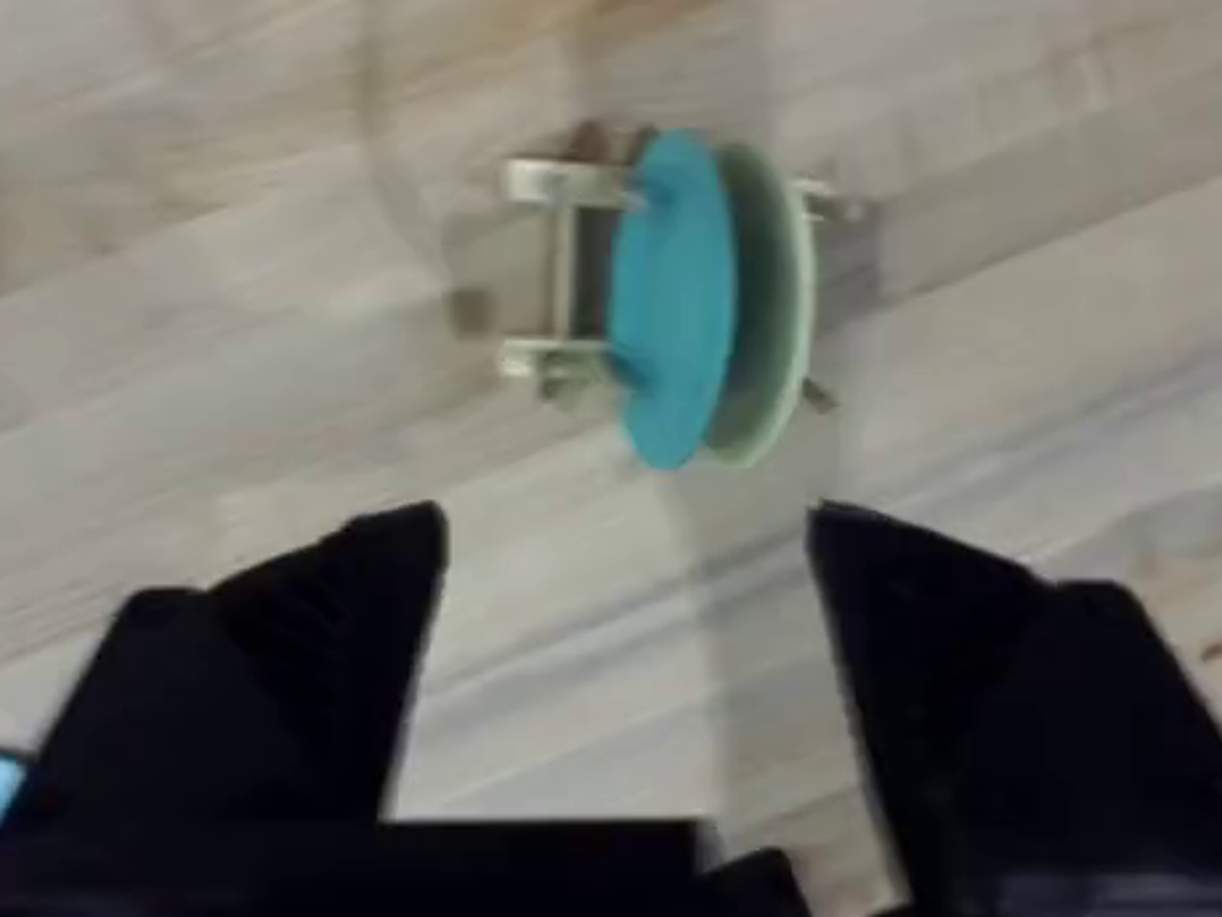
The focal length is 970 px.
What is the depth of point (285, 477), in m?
0.404
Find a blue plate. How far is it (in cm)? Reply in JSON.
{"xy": [673, 261], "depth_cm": 32.7}
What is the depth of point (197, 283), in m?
0.374
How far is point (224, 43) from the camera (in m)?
0.348
